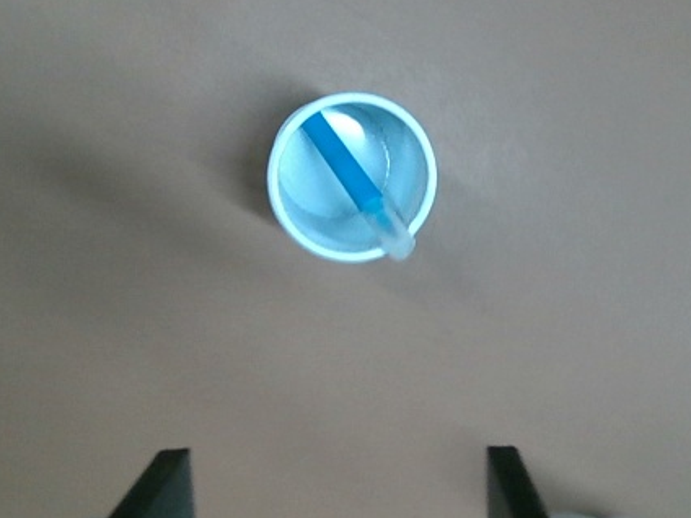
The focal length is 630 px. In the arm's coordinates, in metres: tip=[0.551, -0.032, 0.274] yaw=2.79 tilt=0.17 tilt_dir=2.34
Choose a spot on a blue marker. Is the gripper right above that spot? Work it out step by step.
Blue marker: at (378, 209)
Going straight down, the gripper lands at: (298, 252)
Error right in the picture ≈ 0.041 m
Error up in the picture ≈ 0.042 m
Picture right, in the arm's axes = (cos(yaw), sin(yaw)) = (cos(2.79), sin(2.79)) = (-0.939, 0.344)
Picture up, in the arm's axes = (-sin(yaw), cos(yaw)) = (-0.344, -0.939)
Move = error right × picture right + error up × picture up = 0.041 × (-0.939, 0.344) + 0.042 × (-0.344, -0.939) = (-0.053, -0.025) m
New position = tip + move = (0.551, -0.032) + (-0.053, -0.025) = (0.498, -0.057) m
Distance to move = √((-0.053)² + (-0.025)²) = 0.059 m
Lined up (within 0.02 m)? 0.059 ≥ 0.02, so no
